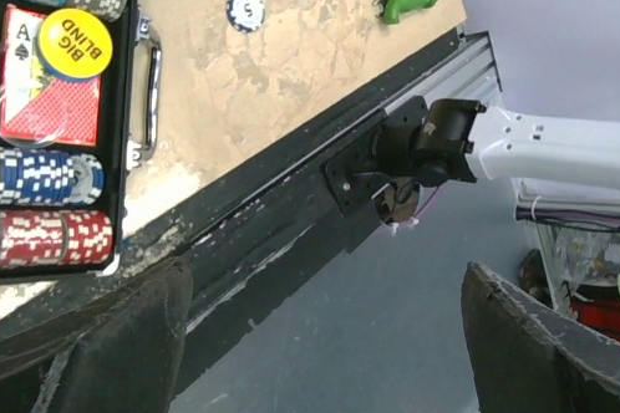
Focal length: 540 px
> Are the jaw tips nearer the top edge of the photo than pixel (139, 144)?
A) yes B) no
B) no
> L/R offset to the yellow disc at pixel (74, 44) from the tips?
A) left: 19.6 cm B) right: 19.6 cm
A) left: 19.6 cm
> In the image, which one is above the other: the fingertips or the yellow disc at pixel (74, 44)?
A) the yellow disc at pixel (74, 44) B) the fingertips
A) the yellow disc at pixel (74, 44)
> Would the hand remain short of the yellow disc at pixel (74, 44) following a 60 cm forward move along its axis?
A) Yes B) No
B) No
